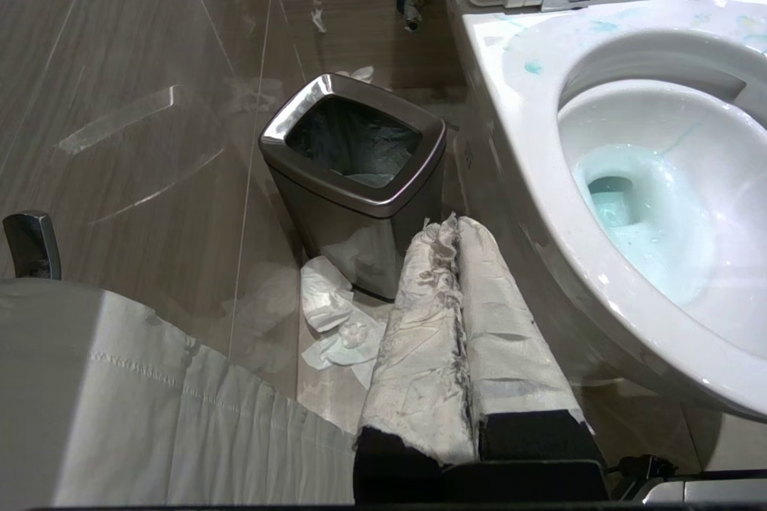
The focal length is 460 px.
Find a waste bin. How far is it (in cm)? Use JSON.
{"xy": [353, 143], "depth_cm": 74.4}
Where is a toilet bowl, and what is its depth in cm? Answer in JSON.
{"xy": [659, 139], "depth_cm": 59.7}
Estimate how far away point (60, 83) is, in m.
0.300
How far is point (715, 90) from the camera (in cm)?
54.6
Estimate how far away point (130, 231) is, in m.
0.352
